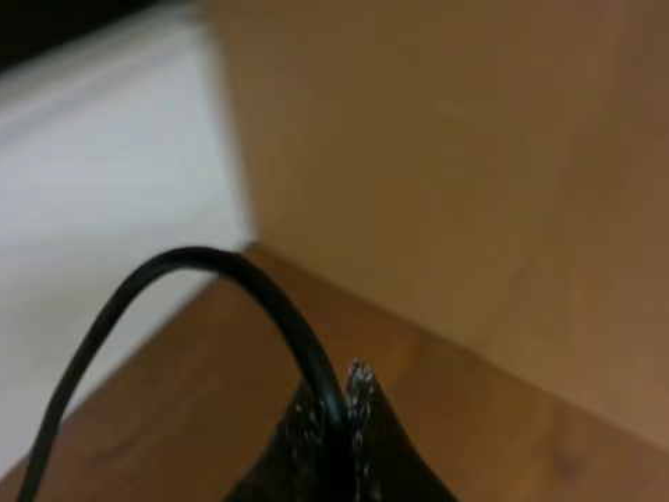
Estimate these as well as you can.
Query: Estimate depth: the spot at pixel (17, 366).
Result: roughly 0.481 metres
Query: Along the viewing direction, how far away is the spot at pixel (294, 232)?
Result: roughly 0.687 metres
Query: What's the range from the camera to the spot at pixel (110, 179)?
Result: roughly 0.504 metres
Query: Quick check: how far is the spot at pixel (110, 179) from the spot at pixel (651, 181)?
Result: roughly 0.534 metres
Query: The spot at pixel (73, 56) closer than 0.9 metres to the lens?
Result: yep
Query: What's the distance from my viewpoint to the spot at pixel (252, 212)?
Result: roughly 0.717 metres
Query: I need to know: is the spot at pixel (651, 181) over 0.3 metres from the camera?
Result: yep
